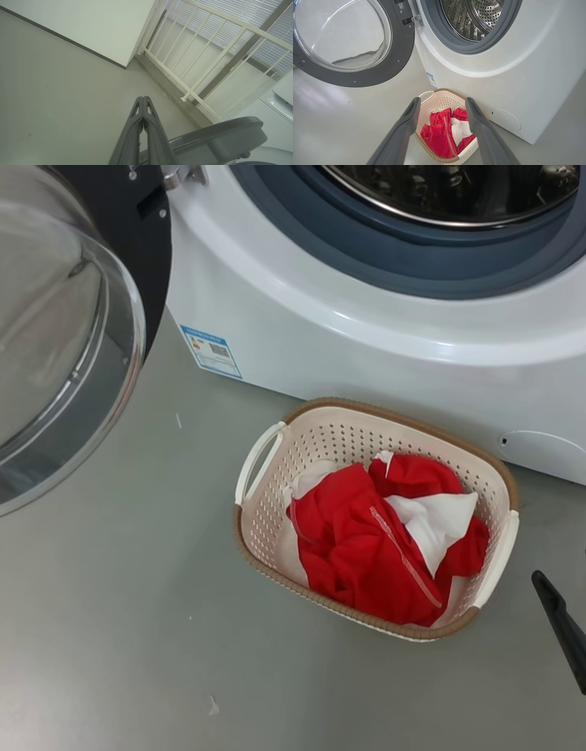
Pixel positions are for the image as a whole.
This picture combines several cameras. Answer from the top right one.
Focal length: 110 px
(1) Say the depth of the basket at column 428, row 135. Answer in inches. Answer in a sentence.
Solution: It's about 17.3 inches away.
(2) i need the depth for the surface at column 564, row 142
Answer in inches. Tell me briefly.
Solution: 15.4 inches or so.
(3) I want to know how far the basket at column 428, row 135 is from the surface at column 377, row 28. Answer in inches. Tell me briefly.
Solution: Somewhere around 17.8 inches.
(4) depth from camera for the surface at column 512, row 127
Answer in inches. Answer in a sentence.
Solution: It's roughly 16.3 inches from the lens.
